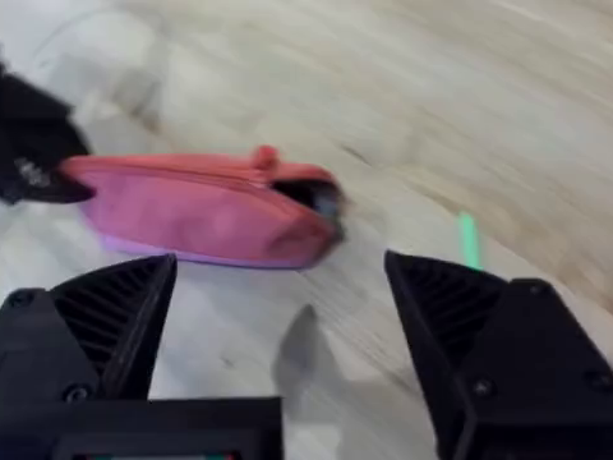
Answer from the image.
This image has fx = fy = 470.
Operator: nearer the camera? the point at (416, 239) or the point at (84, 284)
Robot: the point at (84, 284)
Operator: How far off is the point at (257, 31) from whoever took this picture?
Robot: 46.2 cm
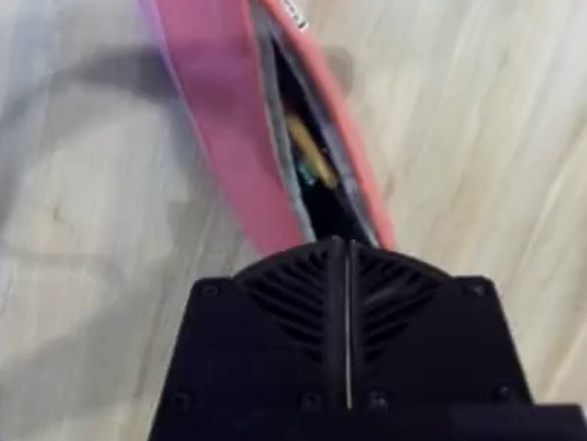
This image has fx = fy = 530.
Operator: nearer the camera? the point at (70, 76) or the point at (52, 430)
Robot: the point at (70, 76)
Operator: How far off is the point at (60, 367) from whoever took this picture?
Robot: 39.0 cm
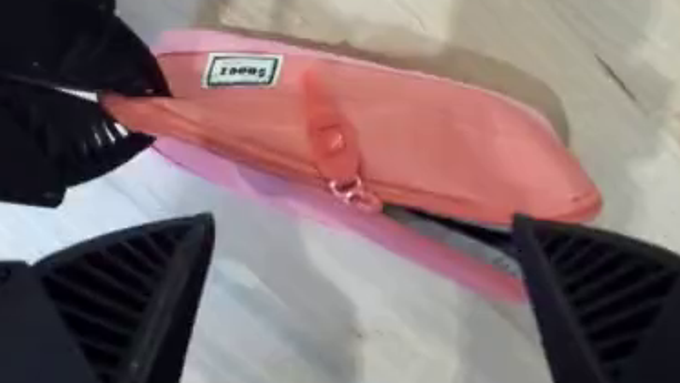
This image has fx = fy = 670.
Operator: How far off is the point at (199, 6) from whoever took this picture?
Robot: 34.5 cm
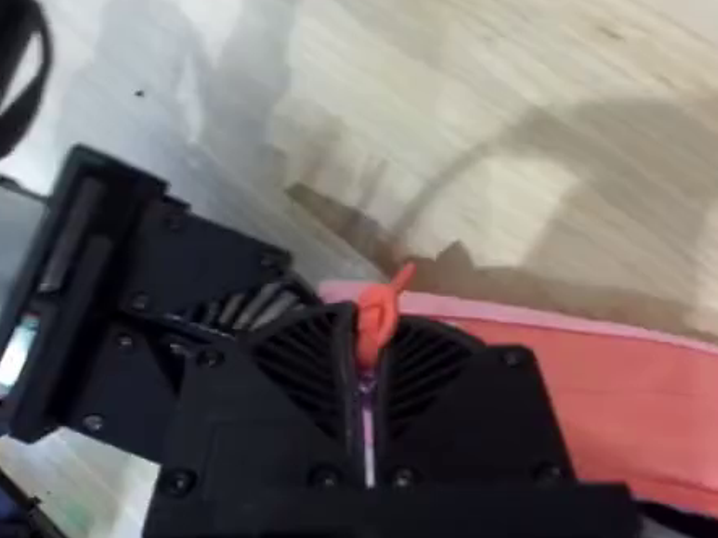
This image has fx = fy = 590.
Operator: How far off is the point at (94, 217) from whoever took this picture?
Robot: 19.6 cm
